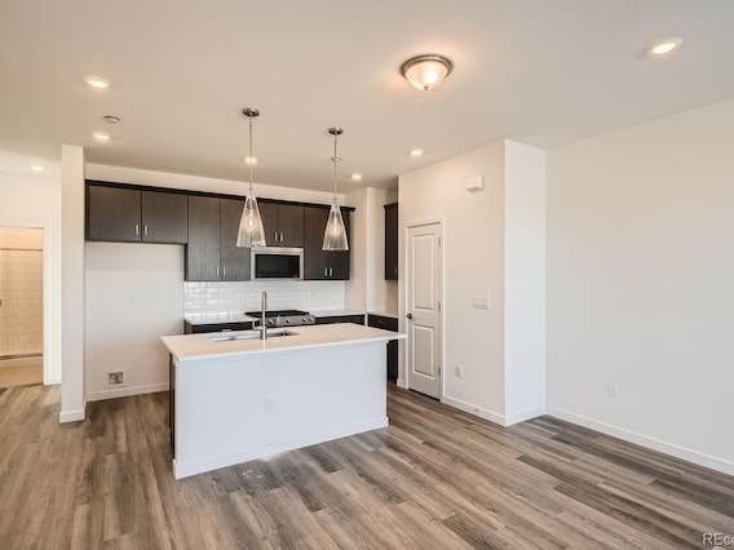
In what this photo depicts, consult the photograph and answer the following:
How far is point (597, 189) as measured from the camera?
12.5 ft

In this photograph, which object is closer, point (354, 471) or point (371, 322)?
point (354, 471)

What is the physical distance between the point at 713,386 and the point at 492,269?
1908mm

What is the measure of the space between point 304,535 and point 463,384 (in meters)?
2.53

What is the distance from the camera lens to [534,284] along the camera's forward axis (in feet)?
13.7

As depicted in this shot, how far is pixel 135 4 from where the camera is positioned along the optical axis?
196cm

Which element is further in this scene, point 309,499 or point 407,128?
point 407,128

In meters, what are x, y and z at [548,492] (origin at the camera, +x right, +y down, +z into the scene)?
(1.22, 1.46, 2.75)

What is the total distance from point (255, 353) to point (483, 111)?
8.40 ft

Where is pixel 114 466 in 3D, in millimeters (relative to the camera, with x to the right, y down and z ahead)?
(-1916, 1456, 3159)

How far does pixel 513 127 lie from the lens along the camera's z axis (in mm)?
3558

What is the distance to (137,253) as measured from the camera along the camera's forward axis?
16.7 feet

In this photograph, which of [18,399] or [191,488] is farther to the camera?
[18,399]

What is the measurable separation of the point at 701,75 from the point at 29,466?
5.47 m

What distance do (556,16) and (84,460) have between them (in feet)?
14.3

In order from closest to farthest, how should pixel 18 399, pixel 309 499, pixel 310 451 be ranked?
pixel 309 499 < pixel 310 451 < pixel 18 399

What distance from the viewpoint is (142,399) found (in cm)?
488

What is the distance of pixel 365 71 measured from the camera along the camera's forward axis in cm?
259

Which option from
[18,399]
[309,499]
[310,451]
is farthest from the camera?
[18,399]

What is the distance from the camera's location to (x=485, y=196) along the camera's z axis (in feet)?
13.6

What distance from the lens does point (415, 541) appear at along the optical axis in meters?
2.27

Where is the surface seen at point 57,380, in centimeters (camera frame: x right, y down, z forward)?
(-411, 140, 555)

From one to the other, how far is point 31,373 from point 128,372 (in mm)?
2268
